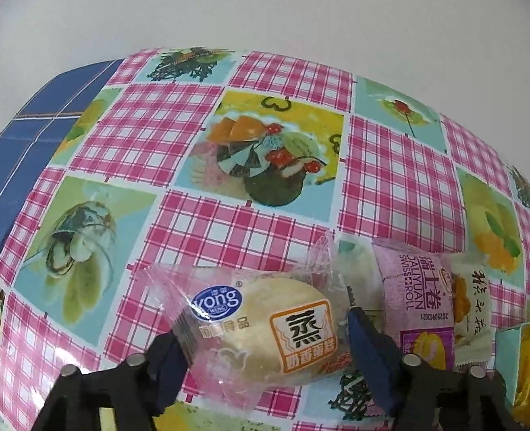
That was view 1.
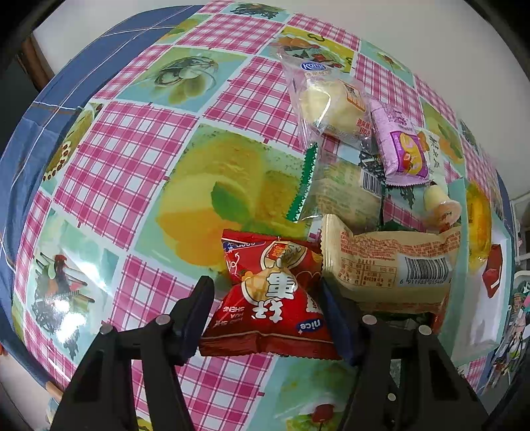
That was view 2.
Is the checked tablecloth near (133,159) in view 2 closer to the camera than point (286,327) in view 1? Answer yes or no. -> No.
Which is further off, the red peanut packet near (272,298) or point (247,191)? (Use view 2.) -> Point (247,191).
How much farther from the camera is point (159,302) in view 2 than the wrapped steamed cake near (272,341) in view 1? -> 3.8 centimeters.
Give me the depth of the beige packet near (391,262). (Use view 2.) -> 9.8 centimeters.
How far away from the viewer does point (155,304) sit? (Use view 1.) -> 13.5 centimeters.
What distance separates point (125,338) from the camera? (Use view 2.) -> 6.1 centimeters.
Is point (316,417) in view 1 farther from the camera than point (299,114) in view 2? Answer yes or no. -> No.
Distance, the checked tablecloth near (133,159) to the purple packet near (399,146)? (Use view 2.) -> 23.2 centimeters.
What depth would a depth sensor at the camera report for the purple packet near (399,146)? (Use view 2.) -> 14.2 centimeters.
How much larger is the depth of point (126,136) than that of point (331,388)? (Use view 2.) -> 2.3 centimeters.
